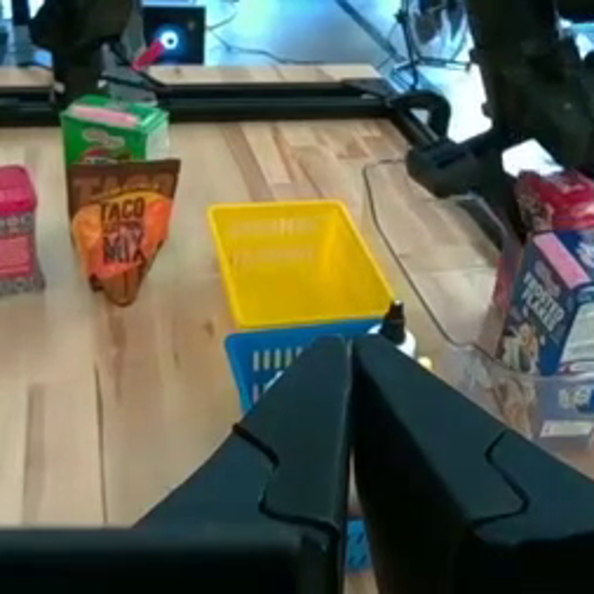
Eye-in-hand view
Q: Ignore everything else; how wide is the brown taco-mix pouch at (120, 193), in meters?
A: about 0.07 m
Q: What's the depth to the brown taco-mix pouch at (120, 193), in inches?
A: about 21 in
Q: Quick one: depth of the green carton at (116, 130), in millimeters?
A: about 575 mm
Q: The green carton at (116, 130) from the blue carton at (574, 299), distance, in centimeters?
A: about 35 cm
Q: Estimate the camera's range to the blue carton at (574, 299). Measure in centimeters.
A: about 42 cm
